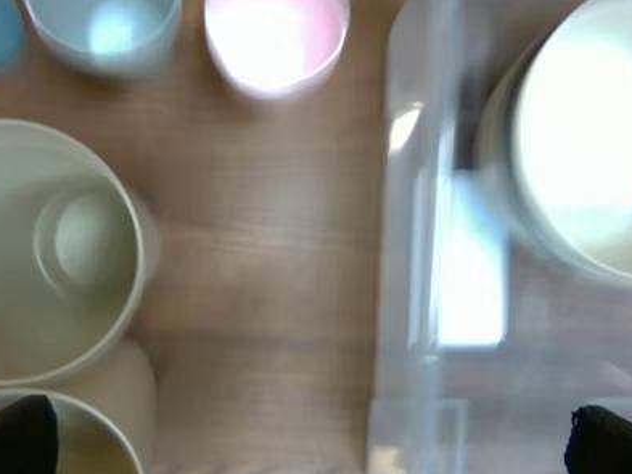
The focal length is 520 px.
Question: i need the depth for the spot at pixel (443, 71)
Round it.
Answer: ~24 centimeters

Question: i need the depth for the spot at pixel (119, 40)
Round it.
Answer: ~34 centimeters

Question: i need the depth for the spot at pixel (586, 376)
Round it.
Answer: ~40 centimeters

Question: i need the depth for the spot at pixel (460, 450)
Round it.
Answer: ~38 centimeters

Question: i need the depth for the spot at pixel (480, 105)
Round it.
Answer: ~38 centimeters

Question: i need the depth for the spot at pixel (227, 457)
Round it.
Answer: ~36 centimeters

